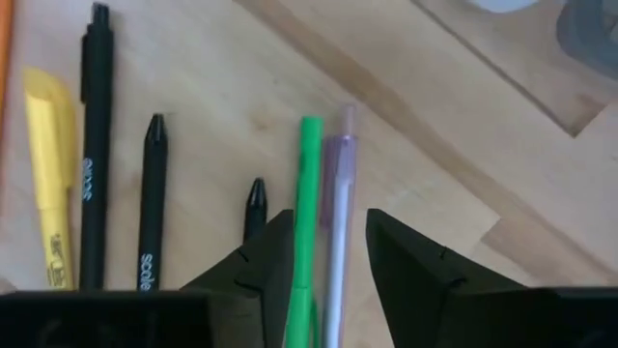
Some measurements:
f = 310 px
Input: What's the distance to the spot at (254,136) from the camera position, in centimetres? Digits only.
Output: 14.0
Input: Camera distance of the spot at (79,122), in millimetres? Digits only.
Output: 142
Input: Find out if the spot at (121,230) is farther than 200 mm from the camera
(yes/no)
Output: no
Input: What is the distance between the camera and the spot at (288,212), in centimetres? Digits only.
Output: 10.3
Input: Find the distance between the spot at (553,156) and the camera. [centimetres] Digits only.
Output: 13.3
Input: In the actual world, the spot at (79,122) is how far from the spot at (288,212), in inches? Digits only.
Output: 4.4
